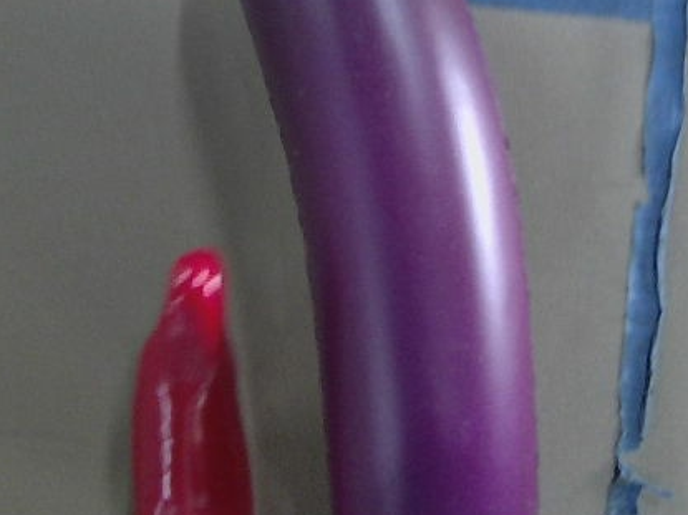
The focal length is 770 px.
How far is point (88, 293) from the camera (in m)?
0.18
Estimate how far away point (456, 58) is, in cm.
13.1
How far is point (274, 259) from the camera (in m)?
0.18
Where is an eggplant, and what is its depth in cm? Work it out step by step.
Location: (358, 20)
Endpoints: (304, 232), (516, 193)
Apparent size = √((516 - 304)² + (232 - 193)²) = 216 px
Actual size ≈ 3.8 cm
Depth = focal length × actual size / apparent size = 770 × 3.8 / 216 = 13.5 cm
